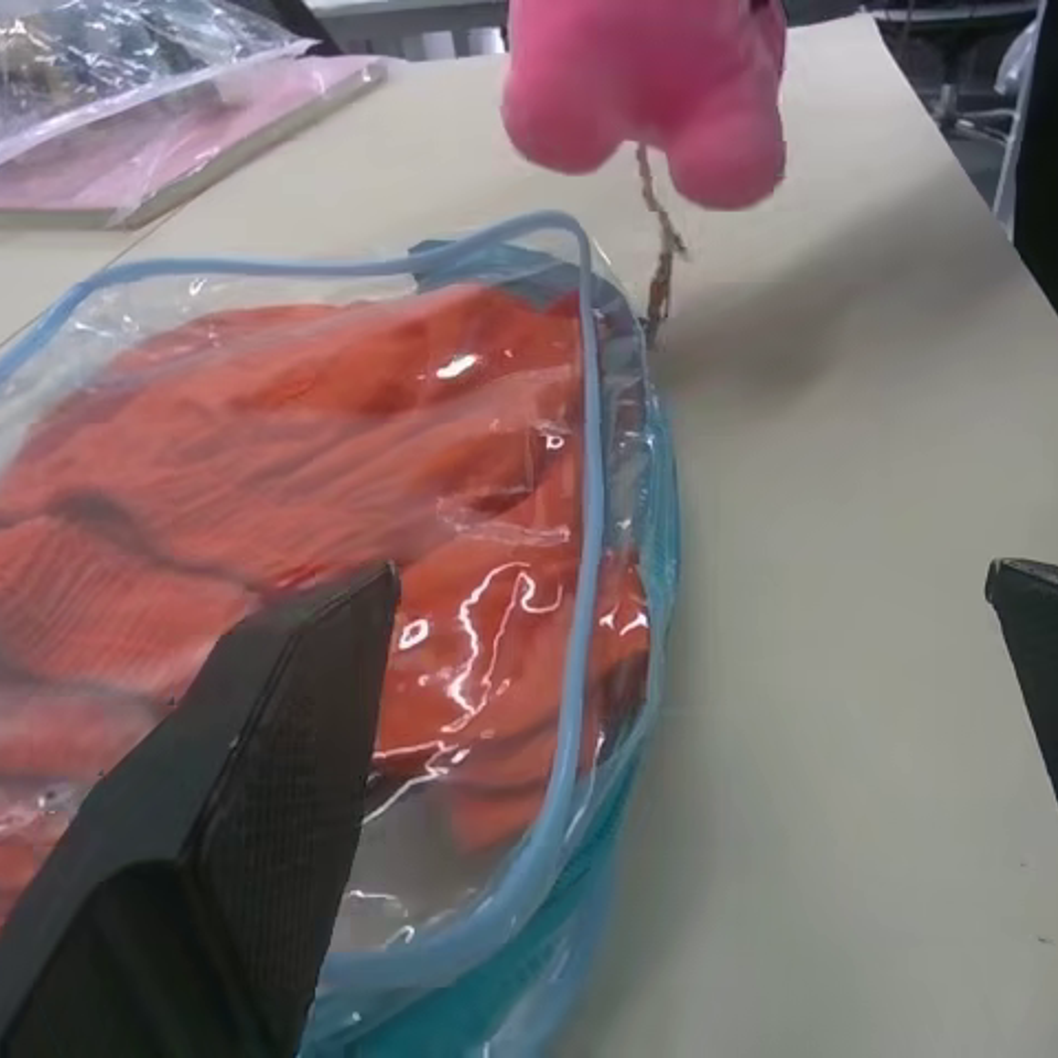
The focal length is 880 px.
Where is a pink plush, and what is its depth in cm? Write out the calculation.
Position in the image: (668, 76)
Opposite edges: (503, 104), (776, 104)
Size in pixels = 776 - 503 = 273 px
Actual size ~ 6.5 cm
Depth = focal length * actual size / size in pixels = 880 * 6.5 / 273 = 21.0 cm
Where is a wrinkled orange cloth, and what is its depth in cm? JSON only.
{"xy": [256, 452], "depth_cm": 19.9}
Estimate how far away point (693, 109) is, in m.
0.204
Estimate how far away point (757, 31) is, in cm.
20.4
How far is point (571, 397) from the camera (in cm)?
20.0
